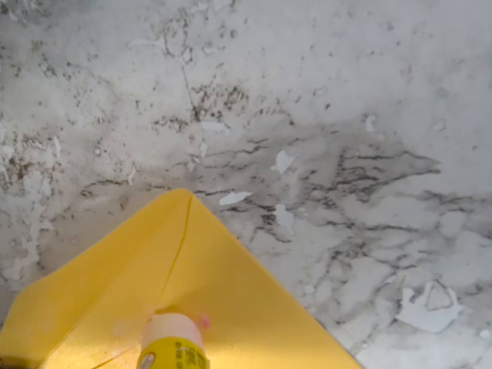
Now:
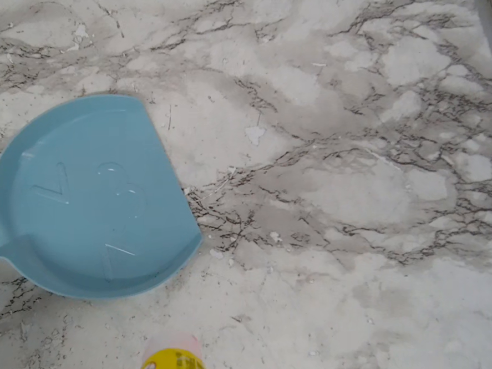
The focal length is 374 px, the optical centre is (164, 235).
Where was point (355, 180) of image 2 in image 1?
out of view
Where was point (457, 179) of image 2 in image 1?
out of view
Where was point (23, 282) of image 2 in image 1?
out of view
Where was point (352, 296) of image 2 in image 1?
out of view
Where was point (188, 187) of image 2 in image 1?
out of view
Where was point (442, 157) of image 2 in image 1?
out of view
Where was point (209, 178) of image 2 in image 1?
out of view
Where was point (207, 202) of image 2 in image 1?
out of view
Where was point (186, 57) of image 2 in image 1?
out of view
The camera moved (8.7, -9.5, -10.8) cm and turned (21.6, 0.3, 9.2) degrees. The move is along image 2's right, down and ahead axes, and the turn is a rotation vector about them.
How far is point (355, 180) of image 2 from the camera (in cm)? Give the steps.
Match in image 1: out of view, so can't triangulate
Depth ≈ 29.0 cm
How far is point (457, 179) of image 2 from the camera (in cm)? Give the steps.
Match in image 1: out of view, so can't triangulate
Depth ≈ 29.2 cm
